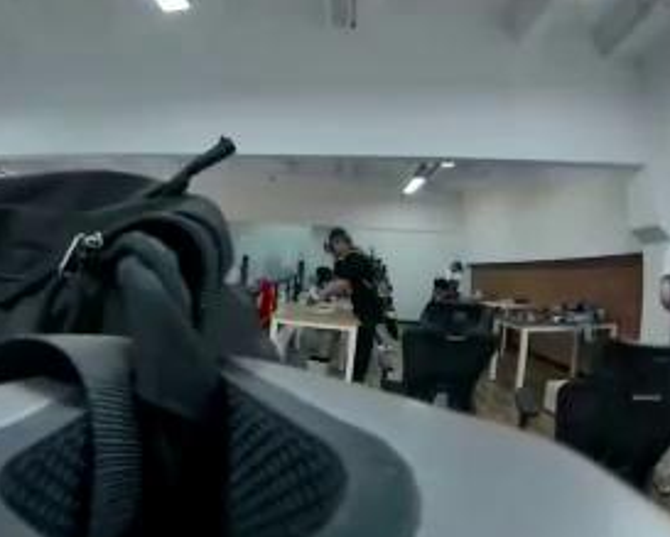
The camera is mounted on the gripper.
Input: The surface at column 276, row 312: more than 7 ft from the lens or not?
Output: Yes
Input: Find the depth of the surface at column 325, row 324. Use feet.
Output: 11.4 ft, roughly.
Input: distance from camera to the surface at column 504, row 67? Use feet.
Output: The camera is 10.4 ft from the surface at column 504, row 67.
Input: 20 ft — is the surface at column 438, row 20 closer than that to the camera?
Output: Yes
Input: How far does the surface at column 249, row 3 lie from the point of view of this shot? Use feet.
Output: Estimated at 9.4 ft.
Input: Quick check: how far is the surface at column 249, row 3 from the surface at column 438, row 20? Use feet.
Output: It comes to 5.9 ft.
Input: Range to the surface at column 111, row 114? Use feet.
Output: About 10.0 ft from the camera.
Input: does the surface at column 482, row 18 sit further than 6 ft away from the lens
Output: Yes
